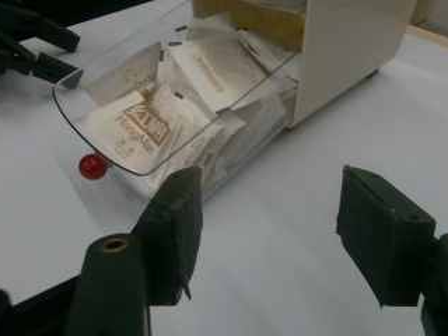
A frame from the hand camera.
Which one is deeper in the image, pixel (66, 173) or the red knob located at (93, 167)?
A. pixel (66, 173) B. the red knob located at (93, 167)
A. pixel (66, 173)
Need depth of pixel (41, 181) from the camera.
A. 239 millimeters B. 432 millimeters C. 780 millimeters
A. 239 millimeters
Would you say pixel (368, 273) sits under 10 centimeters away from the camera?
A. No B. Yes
B. Yes
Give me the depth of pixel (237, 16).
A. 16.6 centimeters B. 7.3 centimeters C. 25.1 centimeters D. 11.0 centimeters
C. 25.1 centimeters
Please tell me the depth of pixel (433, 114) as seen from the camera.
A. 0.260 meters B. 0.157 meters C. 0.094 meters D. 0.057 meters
A. 0.260 meters
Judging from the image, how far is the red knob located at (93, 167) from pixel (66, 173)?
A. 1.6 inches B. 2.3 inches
B. 2.3 inches
